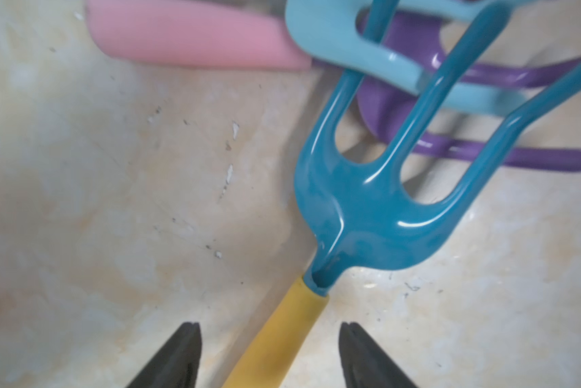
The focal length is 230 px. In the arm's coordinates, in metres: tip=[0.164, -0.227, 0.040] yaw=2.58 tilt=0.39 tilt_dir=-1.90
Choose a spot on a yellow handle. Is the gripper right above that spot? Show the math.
Yellow handle: at (260, 369)
Going straight down, the gripper lands at: (268, 294)
Error right in the picture: about -0.003 m
Error up in the picture: about -0.024 m
Picture right, in the arm's axes = (cos(yaw), sin(yaw)) = (cos(2.58), sin(2.58)) = (-0.846, 0.533)
Picture up, in the arm's axes = (-sin(yaw), cos(yaw)) = (-0.533, -0.846)
Move = error right * picture right + error up * picture up = -0.003 * (-0.846, 0.533) + (-0.024) * (-0.533, -0.846) = (0.015, 0.019) m
Goal = tip + move = (0.164, -0.227) + (0.015, 0.019) = (0.179, -0.208) m
Length of the move = sqrt(0.015^2 + 0.019^2) = 0.024 m
Lined up (within 0.02 m)? 0.024 >= 0.02, so no
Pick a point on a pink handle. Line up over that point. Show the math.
Pink handle: at (145, 28)
Going straight down, the gripper lands at: (268, 294)
Error right in the picture: about -0.048 m
Error up in the picture: about 0.115 m
Picture right, in the arm's axes = (cos(yaw), sin(yaw)) = (cos(2.58), sin(2.58)) = (-0.846, 0.533)
Picture up, in the arm's axes = (-sin(yaw), cos(yaw)) = (-0.533, -0.846)
Move = error right * picture right + error up * picture up = -0.048 * (-0.846, 0.533) + 0.115 * (-0.533, -0.846) = (-0.021, -0.123) m
Goal = tip + move = (0.164, -0.227) + (-0.021, -0.123) = (0.143, -0.350) m
Length of the move = sqrt((-0.021)^2 + (-0.123)^2) = 0.125 m
Lined up before the move (within 0.02 m)? 0.125 >= 0.02, so no
